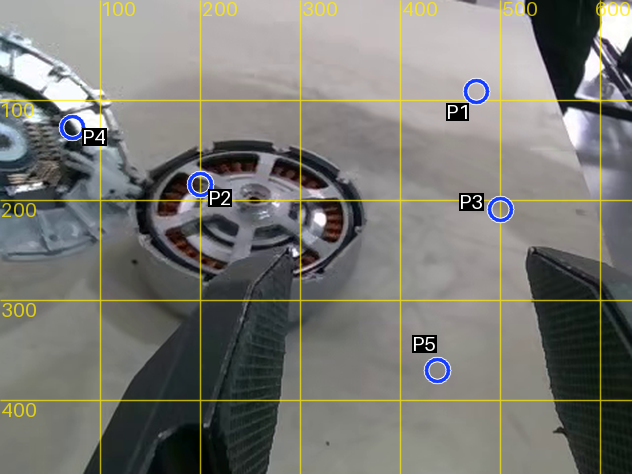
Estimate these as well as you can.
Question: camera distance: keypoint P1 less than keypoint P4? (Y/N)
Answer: N.

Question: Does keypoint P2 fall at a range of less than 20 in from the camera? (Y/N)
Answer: Y.

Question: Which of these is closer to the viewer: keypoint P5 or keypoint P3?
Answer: Looks like keypoint P5.

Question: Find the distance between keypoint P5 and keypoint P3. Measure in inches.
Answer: Estimated: 4.4 in.

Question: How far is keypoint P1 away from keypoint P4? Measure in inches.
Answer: Around 10.8 in.

